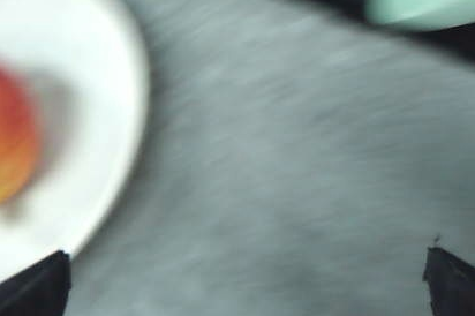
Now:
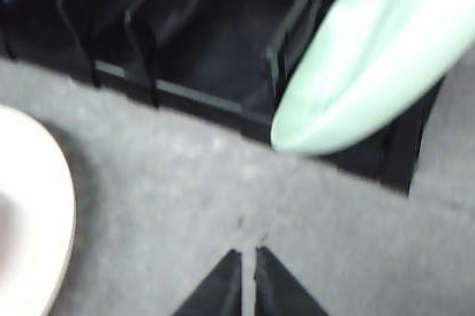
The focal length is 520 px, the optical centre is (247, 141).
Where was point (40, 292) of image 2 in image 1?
[106, 180]
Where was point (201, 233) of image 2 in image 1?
[281, 126]
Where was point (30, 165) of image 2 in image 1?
[90, 42]
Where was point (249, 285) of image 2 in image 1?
[337, 187]
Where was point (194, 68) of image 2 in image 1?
out of view
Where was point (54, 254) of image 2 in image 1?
[119, 140]
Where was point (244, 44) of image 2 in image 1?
out of view
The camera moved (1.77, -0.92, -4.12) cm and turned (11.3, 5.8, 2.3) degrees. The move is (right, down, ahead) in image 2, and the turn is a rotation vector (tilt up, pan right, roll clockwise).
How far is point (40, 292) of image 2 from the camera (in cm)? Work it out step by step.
Match in image 1: (106, 180)
Lens distortion: small
Corrected for the turn = (106, 180) rotated by (-11.3, -5.8, -2.3) degrees = (45, 297)
Parallax in x = 45 - 40 = 5 px, too small to triangulate
Depth ≈ 27.7 cm
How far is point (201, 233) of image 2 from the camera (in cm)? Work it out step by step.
Match in image 1: (281, 126)
Lens distortion: small
Corrected for the turn = (281, 126) rotated by (-11.3, -5.8, -2.3) degrees = (230, 229)
Parallax in x = 230 - 201 = 29 px
Pixels from centre = 230 - 247 = -17 px
Depth = (focal length · move right - pixels from centre · move ahead) / parallax = (520 · 1.77 - (-17) · (-4.12)) / 29 = (920.4 - 70.04) / 29 = 850.36 / 29 = 29.3 cm
